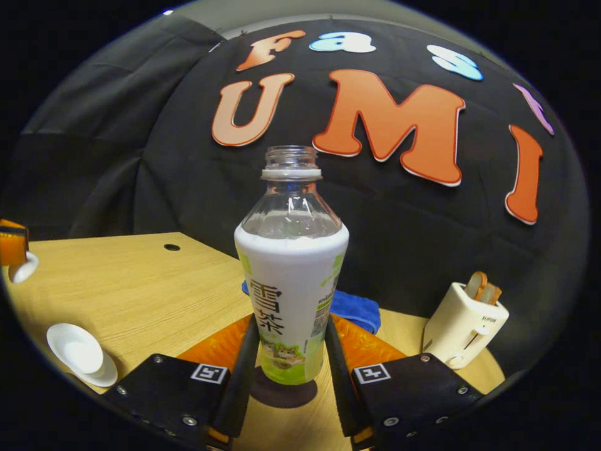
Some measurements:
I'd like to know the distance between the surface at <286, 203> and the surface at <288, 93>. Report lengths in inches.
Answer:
22.0 in
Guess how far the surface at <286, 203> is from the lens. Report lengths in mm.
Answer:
89 mm
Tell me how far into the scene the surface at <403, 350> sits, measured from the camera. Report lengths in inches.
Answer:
11.3 in
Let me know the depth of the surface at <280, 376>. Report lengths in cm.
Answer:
12.1 cm
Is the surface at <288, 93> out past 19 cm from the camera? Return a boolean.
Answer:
True
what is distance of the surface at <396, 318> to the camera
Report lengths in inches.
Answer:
16.2 in
